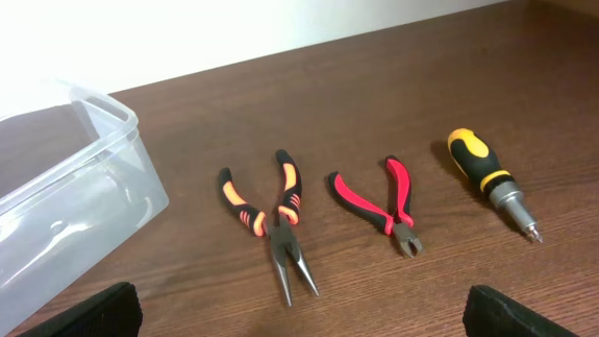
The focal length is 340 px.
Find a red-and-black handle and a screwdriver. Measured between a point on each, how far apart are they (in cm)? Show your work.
Red-and-black handle: pixel (252, 216), depth ~ 28.4 cm
Screwdriver: pixel (474, 157), depth ~ 28.6 cm
Difference in the image plane ~ 19.4 cm
Depth difference = 28.6 - 28.4 = 0.2 cm
Total distance = sqrt(difference in the image plane**2 + depth difference**2) = sqrt(19.4**2 + 0.2**2) = 19.4 cm
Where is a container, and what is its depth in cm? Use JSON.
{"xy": [67, 188], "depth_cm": 23.7}
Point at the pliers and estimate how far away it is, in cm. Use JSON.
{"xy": [284, 244], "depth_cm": 26.5}
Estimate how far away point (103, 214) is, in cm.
27.3
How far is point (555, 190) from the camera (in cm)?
28.0
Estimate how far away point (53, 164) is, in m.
0.37
